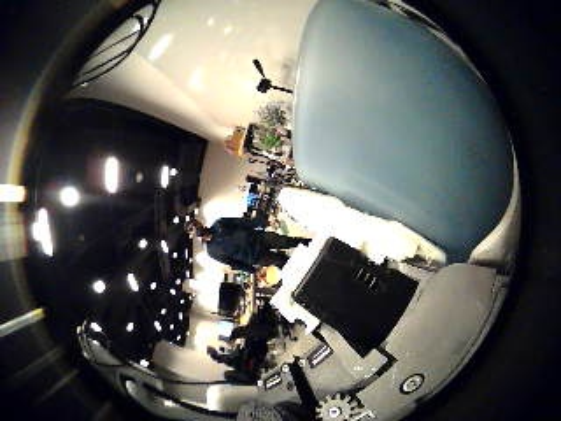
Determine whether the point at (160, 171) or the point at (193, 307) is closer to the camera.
the point at (160, 171)

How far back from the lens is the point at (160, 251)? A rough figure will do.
3.3 meters

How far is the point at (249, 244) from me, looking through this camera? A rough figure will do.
1.4 meters

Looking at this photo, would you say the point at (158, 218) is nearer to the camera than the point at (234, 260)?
no

